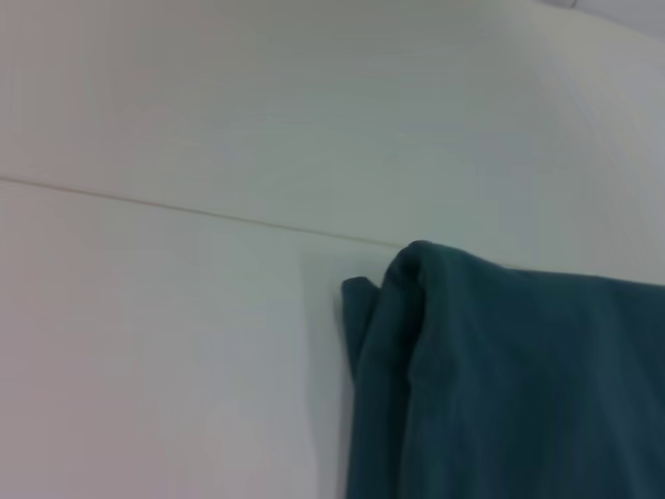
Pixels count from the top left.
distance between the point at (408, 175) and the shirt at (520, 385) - 16.9 cm
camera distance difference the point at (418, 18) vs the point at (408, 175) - 23.8 cm
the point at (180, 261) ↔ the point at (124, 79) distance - 15.6 cm
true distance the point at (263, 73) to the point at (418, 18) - 26.7 cm
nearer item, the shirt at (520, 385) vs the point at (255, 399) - the point at (255, 399)
